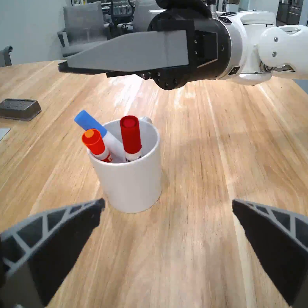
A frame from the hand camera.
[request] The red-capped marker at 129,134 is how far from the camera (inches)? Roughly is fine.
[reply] about 7 inches
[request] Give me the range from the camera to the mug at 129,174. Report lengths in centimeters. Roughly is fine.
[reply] about 20 centimeters
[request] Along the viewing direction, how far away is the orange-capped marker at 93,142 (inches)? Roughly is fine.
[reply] about 7 inches
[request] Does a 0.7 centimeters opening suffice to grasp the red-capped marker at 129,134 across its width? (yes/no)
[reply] no
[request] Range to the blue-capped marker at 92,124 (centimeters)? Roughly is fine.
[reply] about 18 centimeters
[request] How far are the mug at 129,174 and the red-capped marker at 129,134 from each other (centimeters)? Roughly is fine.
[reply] about 5 centimeters
